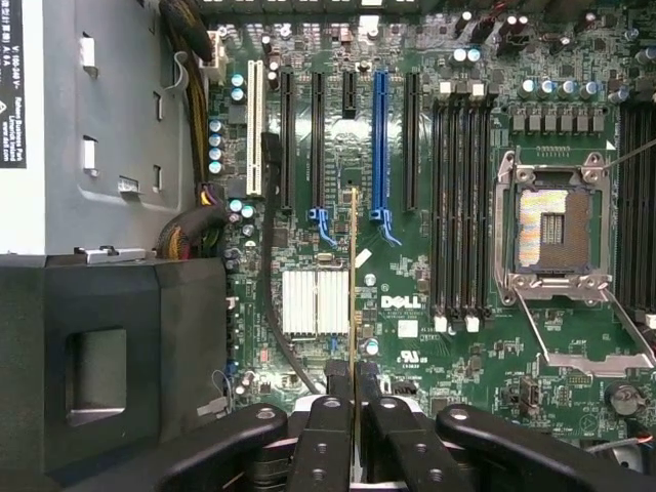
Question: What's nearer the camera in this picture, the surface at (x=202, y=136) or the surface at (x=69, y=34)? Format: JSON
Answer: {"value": "surface at (x=69, y=34)"}

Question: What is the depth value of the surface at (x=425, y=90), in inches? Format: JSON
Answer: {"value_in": 10.5}

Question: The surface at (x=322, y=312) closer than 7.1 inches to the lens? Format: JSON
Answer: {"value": false}

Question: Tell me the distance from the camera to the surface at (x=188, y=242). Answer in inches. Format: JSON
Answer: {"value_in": 8.1}

